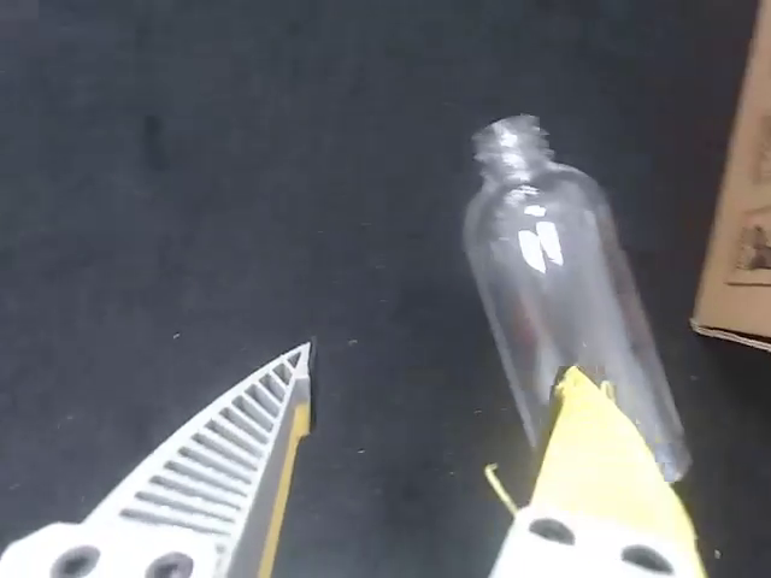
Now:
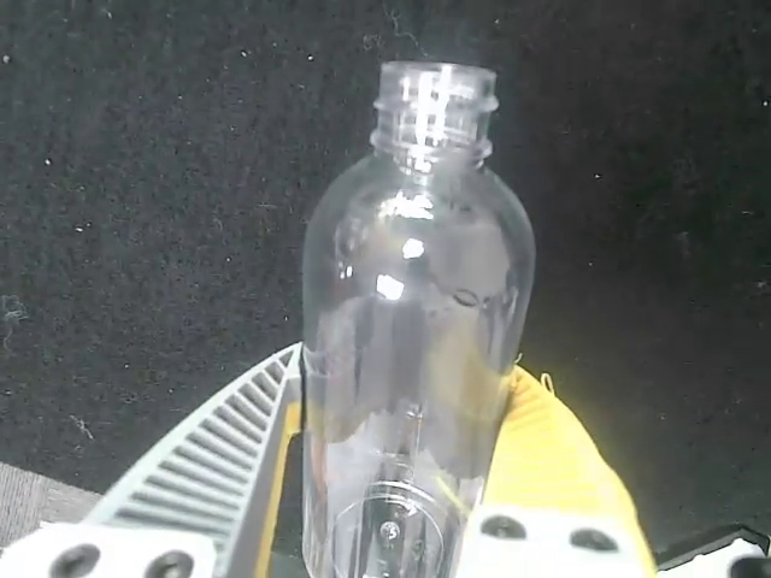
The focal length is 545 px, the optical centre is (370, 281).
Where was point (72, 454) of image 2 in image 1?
out of view
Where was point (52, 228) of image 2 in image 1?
out of view
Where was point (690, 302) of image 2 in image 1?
hidden
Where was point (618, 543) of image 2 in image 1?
on the gripper
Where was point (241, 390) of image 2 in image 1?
on the gripper
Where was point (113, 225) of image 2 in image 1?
out of view
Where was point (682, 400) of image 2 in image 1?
out of view
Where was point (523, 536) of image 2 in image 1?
on the gripper
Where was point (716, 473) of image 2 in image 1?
out of view
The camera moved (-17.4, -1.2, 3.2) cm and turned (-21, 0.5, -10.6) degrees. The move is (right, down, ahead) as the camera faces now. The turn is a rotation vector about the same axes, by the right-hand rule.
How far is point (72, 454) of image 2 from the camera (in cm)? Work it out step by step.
In image 1: out of view, so can't triangulate
Depth: about 21.3 cm
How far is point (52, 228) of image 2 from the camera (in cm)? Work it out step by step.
In image 1: out of view, so can't triangulate
Depth: about 17.9 cm
